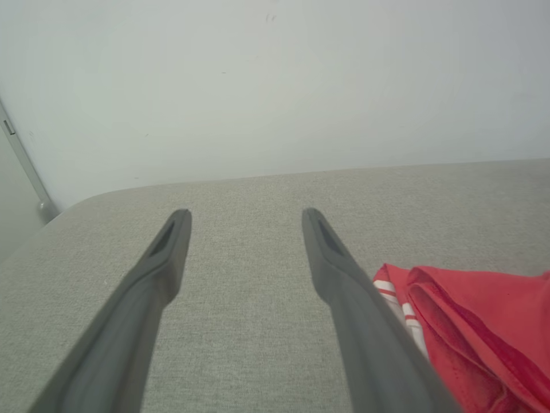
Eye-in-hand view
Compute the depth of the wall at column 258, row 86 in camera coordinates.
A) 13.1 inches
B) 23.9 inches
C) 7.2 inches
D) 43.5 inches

B

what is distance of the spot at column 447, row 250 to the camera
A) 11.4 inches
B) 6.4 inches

A

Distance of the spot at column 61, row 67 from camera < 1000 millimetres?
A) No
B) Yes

B

